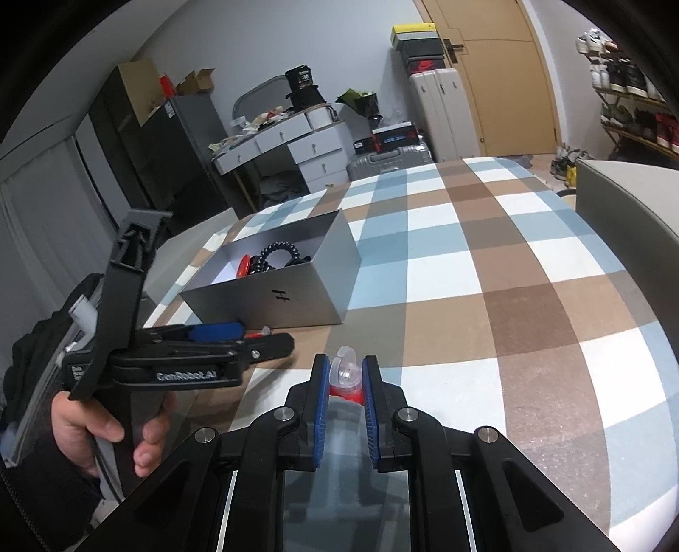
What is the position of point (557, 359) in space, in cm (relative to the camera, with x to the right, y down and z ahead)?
(13.3, 4.1, 12.2)

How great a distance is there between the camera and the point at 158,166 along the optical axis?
5.369 feet

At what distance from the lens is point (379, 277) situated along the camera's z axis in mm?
251

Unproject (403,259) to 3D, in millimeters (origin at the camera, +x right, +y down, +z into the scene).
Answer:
(58, -36, 261)

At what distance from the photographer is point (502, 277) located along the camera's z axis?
19.2 centimetres

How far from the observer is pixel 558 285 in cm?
16.0

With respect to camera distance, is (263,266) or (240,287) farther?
(263,266)

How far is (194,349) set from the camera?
0.431 ft

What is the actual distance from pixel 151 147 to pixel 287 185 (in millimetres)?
1333

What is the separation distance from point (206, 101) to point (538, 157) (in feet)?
9.192

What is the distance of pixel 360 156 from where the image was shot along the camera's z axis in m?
1.324

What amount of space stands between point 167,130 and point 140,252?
221.2 cm

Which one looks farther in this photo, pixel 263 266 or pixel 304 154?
pixel 304 154

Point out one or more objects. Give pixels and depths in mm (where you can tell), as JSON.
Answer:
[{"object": "checked tablecloth", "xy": [509, 297], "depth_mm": 174}, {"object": "red-topped clear plastic ring", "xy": [347, 376]}]

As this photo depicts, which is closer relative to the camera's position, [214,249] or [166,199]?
[214,249]

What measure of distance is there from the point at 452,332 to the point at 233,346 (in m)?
0.146

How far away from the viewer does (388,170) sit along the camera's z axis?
50.07 inches

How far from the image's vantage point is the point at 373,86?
147.3 centimetres
